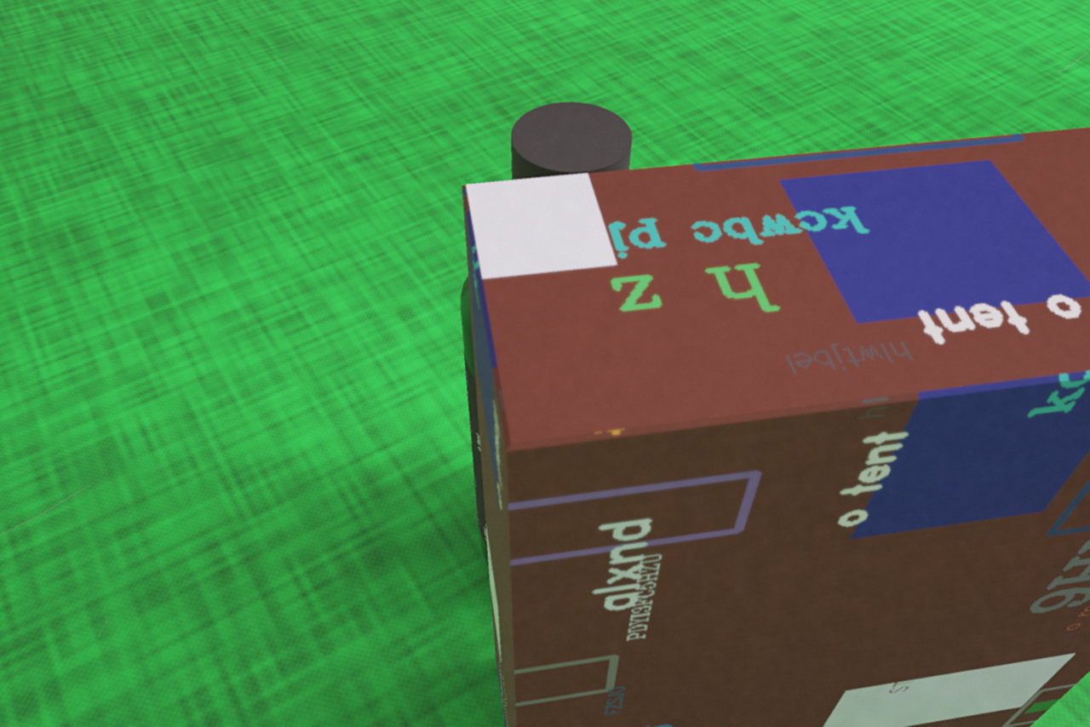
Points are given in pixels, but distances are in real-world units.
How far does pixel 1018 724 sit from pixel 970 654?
7.5 cm

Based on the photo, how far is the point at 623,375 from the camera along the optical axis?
0.141m

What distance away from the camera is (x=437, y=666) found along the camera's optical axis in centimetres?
32.6

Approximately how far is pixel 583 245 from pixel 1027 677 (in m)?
0.181

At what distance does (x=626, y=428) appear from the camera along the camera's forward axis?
0.439ft

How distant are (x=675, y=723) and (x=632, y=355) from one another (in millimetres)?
124

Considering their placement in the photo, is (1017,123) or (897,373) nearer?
(897,373)

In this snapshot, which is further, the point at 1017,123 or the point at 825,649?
the point at 1017,123

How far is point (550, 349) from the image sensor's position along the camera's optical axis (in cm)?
14.4

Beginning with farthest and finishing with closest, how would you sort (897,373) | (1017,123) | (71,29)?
1. (71,29)
2. (1017,123)
3. (897,373)

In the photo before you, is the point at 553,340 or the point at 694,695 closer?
the point at 553,340

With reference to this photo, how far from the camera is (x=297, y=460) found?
38.5cm

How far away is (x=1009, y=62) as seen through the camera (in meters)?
0.604

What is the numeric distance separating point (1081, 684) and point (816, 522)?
0.755 ft

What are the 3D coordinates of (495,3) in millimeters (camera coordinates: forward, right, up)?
(650, -35, 255)

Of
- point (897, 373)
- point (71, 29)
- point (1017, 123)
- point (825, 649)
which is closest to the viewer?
point (897, 373)

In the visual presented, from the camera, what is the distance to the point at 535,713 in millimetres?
207

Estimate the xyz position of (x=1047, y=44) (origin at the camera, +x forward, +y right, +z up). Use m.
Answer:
(0.620, 0.340, 0.215)

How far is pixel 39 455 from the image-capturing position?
0.385m

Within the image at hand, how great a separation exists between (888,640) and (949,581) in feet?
0.087

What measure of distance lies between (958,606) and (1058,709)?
16.0 cm

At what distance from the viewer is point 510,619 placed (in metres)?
0.179

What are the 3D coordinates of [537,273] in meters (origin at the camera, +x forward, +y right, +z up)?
(0.156, -0.001, 0.015)
